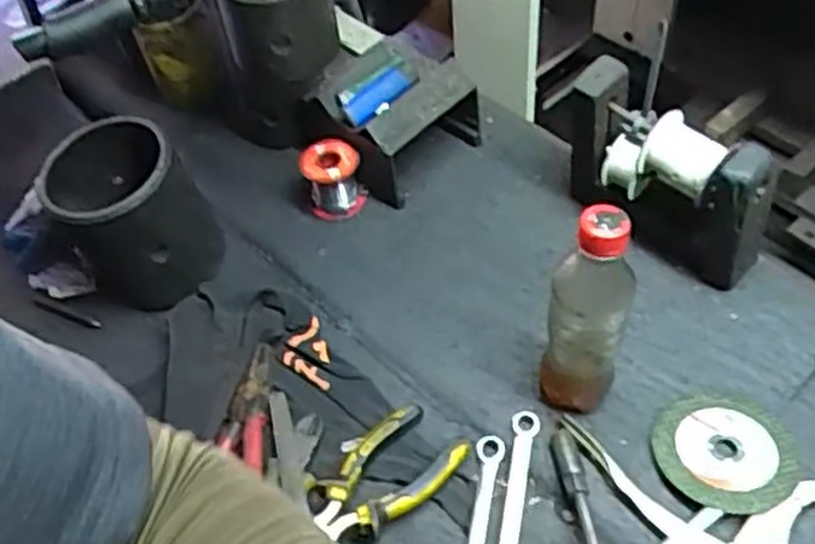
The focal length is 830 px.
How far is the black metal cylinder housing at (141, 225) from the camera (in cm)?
71.4
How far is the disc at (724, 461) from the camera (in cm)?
59.5
